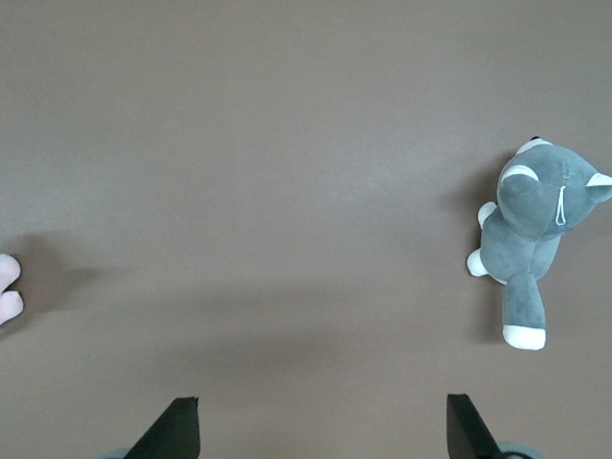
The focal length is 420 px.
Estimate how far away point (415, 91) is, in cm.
62.0
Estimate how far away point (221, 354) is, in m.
0.642
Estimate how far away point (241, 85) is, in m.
0.613
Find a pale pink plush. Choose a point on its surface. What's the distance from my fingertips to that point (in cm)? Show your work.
Where the fingertips would meet: pixel (323, 402), depth ≈ 16.4 cm
Pale pink plush: pixel (7, 297), depth ≈ 60.4 cm
Ahead = object depth - fingertip depth = 60.4 - 16.4 = 44.0 cm
Right of the fingertips ≈ -48.7 cm
Down from the fingertips ≈ 1.0 cm
Straight-line distance = √(ahead² + right² + down²) = √(44.0² + (-48.7)² + 1.0²) = 65.6 cm
